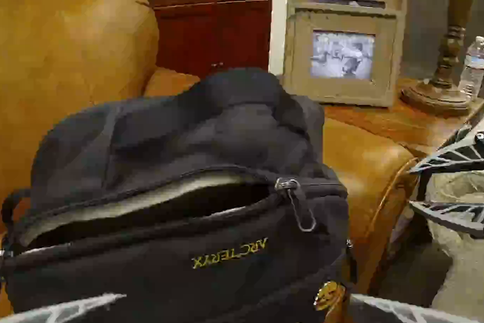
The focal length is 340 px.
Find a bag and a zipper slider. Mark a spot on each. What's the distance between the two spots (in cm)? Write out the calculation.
Bag: pixel (197, 202), depth ~ 20.3 cm
Zipper slider: pixel (288, 185), depth ~ 21.1 cm
Gap in the image plane ~ 5.6 cm
Depth gap = 21.1 - 20.3 = 0.8 cm
Total distance = sqrt(gap in the image plane**2 + depth gap**2) = sqrt(5.6**2 + 0.8**2) = 5.7 cm
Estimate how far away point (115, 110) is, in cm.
20.7
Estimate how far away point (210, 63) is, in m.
1.85
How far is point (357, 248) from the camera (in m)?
0.56
